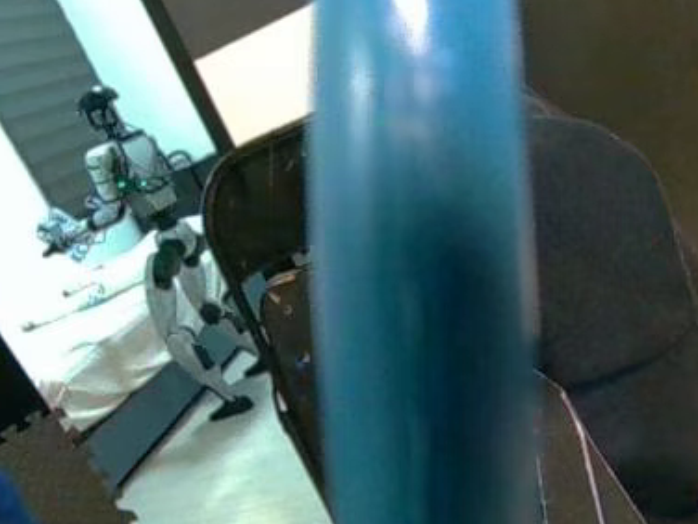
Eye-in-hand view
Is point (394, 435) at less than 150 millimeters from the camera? yes
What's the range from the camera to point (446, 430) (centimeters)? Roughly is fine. 8 centimeters
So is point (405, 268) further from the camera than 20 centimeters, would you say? no
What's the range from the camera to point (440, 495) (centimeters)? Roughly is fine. 8 centimeters
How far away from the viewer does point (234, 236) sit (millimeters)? 1021 millimeters
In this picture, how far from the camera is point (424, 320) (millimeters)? 85 millimeters
